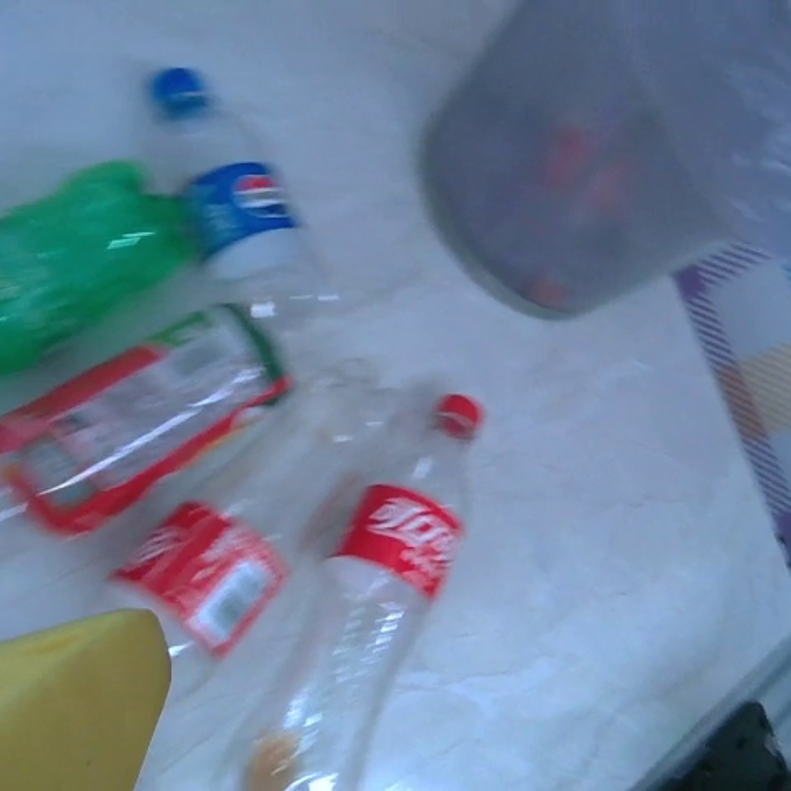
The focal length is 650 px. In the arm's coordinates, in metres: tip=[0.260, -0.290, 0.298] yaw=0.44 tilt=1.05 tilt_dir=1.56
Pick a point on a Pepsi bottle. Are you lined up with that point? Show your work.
Pepsi bottle: pixel (234, 206)
Spot straight below the gripper: (124, 689)
Gap right in the picture: about -0.007 m (as if seen from straight overhead; perspective puts the point's pixel right of the landing spot)
Gap up in the picture: about 0.230 m
Picture right, in the arm's axes = (cos(yaw), sin(yaw)) = (cos(0.44), sin(0.44)) = (0.905, 0.426)
Picture up, in the arm's axes = (-sin(yaw), cos(yaw)) = (-0.426, 0.905)
Move = gap right * picture right + gap up * picture up = -0.007 * (0.905, 0.426) + 0.230 * (-0.426, 0.905) = (-0.104, 0.205) m
Goal = tip + move = (0.260, -0.290) + (-0.104, 0.205) = (0.156, -0.085) m
Length of the move = sqrt((-0.104)^2 + 0.205^2) = 0.230 m
Lined up (within 0.02 m)? 0.230 >= 0.02, so no
